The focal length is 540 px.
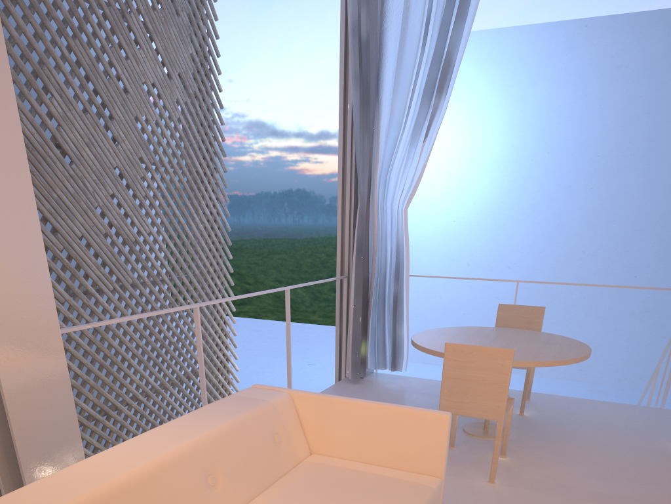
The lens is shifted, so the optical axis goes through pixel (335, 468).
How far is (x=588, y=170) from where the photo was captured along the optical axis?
7.10m

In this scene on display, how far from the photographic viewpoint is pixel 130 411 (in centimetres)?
385

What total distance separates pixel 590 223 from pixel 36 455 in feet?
26.6

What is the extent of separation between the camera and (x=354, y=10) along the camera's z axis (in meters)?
1.94

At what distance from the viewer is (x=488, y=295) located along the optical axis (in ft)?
26.8

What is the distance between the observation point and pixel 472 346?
4.96 feet

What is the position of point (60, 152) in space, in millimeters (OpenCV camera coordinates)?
(-1529, -1758, 2998)

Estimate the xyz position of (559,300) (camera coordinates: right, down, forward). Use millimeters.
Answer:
(3249, -2432, 7805)

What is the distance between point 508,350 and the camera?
148 cm

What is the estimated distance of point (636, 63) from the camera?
6513 millimetres

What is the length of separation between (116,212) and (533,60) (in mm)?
6392

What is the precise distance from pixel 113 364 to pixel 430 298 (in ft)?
20.0

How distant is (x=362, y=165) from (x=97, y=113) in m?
1.96

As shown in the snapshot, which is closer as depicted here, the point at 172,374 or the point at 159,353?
the point at 159,353

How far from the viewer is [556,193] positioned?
734 cm

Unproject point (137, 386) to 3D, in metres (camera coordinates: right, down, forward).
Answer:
(-1.43, -0.59, 3.90)

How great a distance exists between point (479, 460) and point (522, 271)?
706cm

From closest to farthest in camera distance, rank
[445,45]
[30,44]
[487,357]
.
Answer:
[487,357] < [445,45] < [30,44]

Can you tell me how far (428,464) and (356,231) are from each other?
1.57 meters

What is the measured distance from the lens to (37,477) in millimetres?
1112

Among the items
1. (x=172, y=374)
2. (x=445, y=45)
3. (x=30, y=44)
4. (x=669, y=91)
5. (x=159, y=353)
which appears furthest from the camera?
(x=669, y=91)

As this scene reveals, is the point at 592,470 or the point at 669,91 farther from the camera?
the point at 669,91
